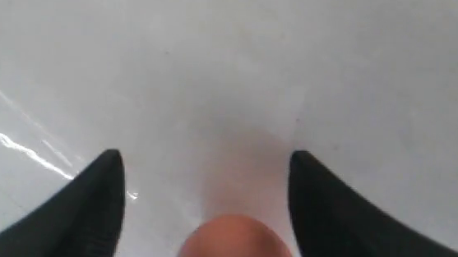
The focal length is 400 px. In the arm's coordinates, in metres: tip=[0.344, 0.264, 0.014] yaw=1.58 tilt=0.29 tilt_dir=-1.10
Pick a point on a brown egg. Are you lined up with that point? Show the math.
Brown egg: pixel (233, 250)
Where the gripper would land: (220, 148)
Offset right in the image ~ 0.011 m
Offset up in the image ~ -0.007 m
Image right, in the arm's axes = (cos(yaw), sin(yaw)) = (cos(1.58), sin(1.58)) = (-0.009, 1.000)
Image up, in the arm's axes = (-sin(yaw), cos(yaw)) = (-1.000, -0.009)
Move = offset right * image right + offset up * image up = 0.011 * (-0.009, 1.000) + (-0.007) * (-1.000, -0.009) = (0.007, 0.011) m
Goal = tip + move = (0.344, 0.264) + (0.007, 0.011) = (0.351, 0.275) m
Distance to move = sqrt(0.007**2 + 0.011**2) = 0.013 m
Lined up (within 0.02 m)? 0.013 < 0.02, so yes
